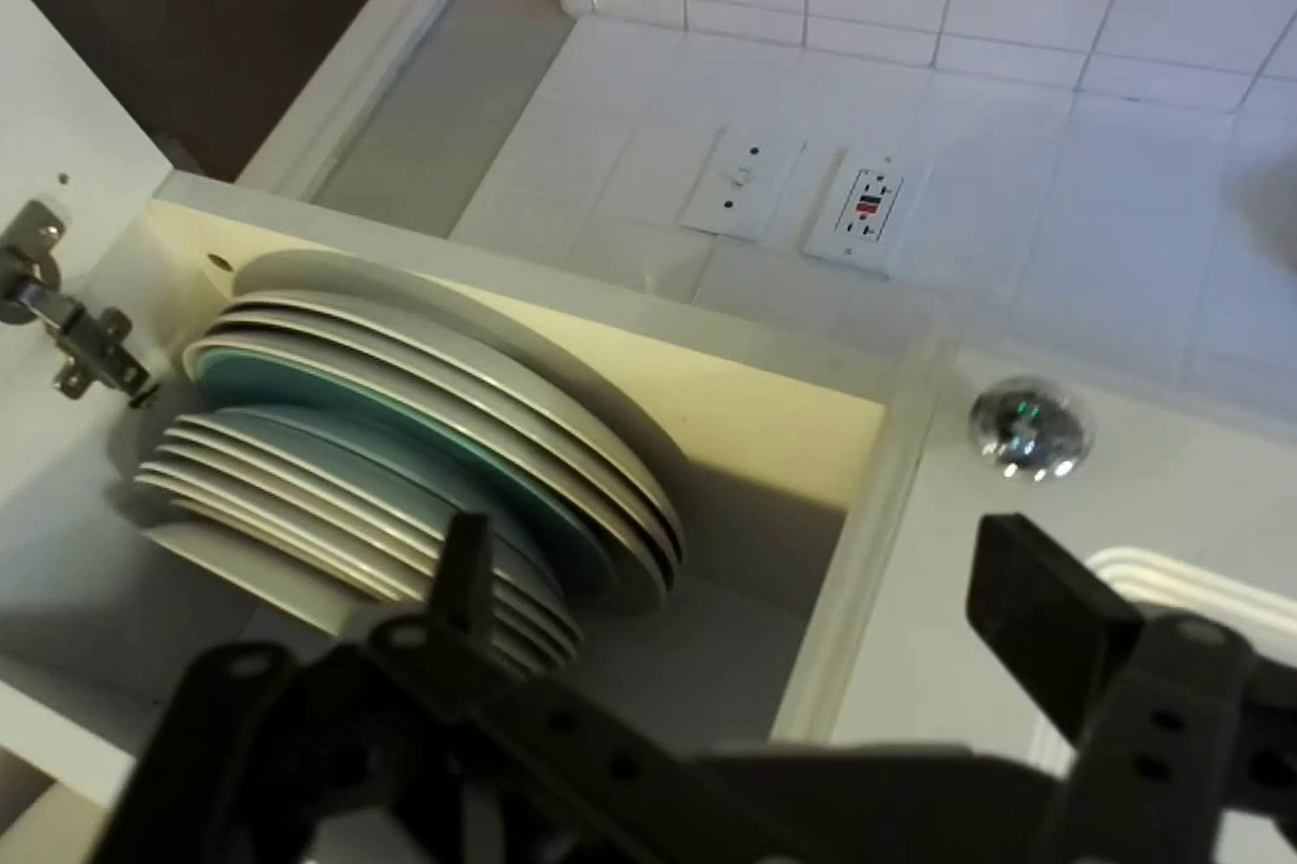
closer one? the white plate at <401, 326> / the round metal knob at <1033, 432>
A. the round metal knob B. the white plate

A

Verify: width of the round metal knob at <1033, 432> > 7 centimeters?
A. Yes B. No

B

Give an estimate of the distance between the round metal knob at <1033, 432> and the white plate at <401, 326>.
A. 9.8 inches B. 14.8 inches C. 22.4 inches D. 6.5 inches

A

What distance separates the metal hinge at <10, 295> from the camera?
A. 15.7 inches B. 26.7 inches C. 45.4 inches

A

